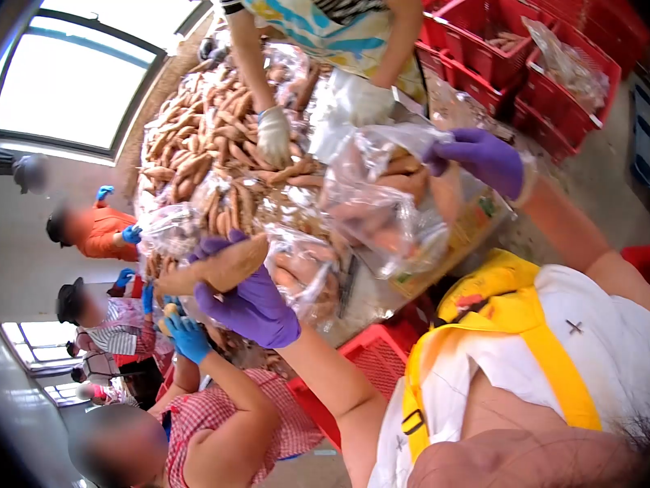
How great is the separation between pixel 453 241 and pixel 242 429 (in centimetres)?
67.4

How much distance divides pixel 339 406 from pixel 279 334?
16.7 centimetres

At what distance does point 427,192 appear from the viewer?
1.567ft

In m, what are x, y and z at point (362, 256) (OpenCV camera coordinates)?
(0.082, 0.027, 0.549)

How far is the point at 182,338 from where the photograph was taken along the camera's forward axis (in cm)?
55.2

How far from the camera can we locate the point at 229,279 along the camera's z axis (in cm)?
24.7

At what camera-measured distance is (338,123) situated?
716 millimetres

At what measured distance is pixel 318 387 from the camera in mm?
318

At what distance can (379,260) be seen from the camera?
0.528 metres

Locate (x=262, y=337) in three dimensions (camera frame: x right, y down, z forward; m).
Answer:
(-0.073, 0.108, 0.272)

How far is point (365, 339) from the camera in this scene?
2.121ft

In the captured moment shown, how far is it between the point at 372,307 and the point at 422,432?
19.47 inches

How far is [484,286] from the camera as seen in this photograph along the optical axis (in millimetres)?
360

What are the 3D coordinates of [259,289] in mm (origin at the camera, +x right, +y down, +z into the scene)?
(-78, 54, 285)

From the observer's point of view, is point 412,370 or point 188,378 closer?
point 412,370

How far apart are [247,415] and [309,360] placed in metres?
0.367

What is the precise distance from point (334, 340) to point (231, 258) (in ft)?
1.877

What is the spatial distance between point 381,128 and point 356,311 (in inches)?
18.96

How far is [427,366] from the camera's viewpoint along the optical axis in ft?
0.783
